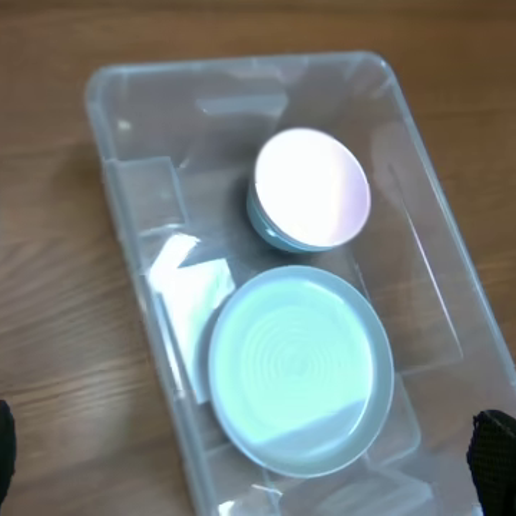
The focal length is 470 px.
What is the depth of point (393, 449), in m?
0.472
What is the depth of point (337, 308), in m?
0.469
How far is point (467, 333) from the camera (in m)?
0.409
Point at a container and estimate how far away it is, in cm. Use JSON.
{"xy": [187, 116], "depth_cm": 40.0}
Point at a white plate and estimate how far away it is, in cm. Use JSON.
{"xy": [301, 371], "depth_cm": 44.3}
